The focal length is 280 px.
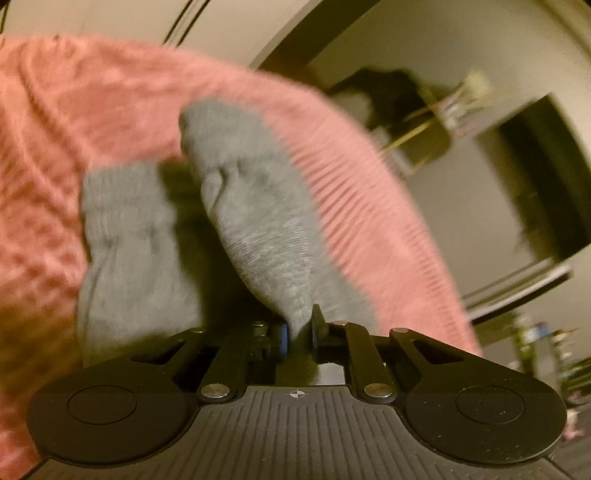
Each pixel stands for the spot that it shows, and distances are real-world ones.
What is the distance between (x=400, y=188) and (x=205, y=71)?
48.9 cm

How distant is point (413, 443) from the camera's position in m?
0.041

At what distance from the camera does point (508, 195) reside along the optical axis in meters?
1.446

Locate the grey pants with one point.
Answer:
[259,222]

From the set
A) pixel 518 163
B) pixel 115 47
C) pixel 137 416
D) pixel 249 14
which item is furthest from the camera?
pixel 518 163

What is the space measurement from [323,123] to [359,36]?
2.107m

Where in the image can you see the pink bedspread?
(74, 111)

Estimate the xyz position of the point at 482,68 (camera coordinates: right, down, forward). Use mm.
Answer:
(1308, -1239, 1299)

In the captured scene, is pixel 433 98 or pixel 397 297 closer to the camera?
pixel 397 297

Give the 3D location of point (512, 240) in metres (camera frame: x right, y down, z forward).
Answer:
(1.488, -0.034, 1.474)

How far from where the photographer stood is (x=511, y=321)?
4.230 feet

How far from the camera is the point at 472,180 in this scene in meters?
1.598

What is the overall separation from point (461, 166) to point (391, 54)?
3.403ft

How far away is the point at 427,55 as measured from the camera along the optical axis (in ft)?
5.006

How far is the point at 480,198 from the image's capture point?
1586mm

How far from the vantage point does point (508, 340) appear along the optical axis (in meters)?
1.176

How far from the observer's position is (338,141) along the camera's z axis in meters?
0.483

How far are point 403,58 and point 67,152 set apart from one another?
2.266m

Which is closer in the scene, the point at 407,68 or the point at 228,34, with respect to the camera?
the point at 228,34
